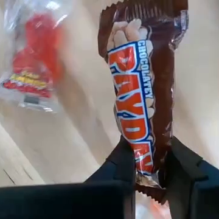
Prompt: How far up or down in the gripper frame must the TCP shift to be aligned with the pink candy at (34, 61) (centimeters)? Answer in a sentence.
Response: Offset is 4.1 centimeters up.

Prompt: Determine, in the wrist camera frame, whether the TCP must shift up or down to point straight at the brown candy bar at (140, 91). Answer in a sentence.
Response: Go up.

Prompt: Which side of the fingers is the brown candy bar at (140, 91) on, and how far over (centimeters)? Tell me briefly.
Response: Roughly 0.8 centimeters left for the brown candy bar at (140, 91).

